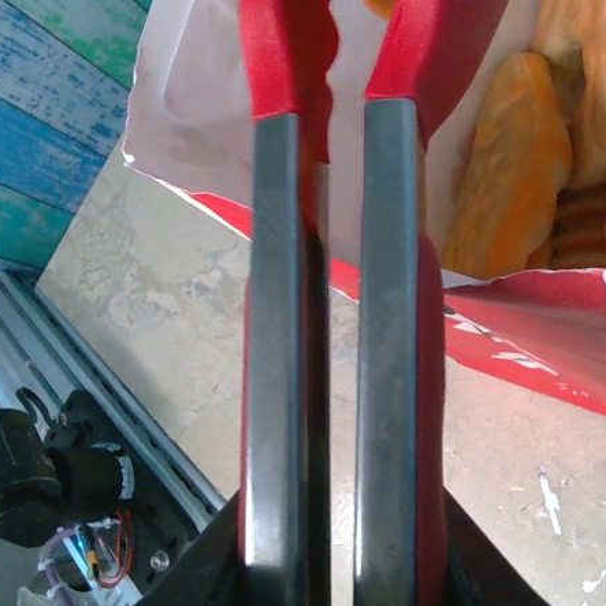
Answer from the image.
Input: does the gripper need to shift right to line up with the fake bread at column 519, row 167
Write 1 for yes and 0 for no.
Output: 1
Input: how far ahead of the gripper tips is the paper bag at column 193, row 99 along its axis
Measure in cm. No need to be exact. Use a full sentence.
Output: Depth-wise, along the approach, the paper bag at column 193, row 99 lies in front of the fingers by 8 cm.
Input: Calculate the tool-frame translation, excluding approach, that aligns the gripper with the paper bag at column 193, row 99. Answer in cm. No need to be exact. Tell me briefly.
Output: The gripper should go 4 cm left and 6 cm up.
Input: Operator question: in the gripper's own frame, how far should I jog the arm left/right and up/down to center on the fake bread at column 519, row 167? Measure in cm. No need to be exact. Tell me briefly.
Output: Move the gripper 8 cm right and 2 cm up.
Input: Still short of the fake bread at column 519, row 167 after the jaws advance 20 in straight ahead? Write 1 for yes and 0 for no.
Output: 0
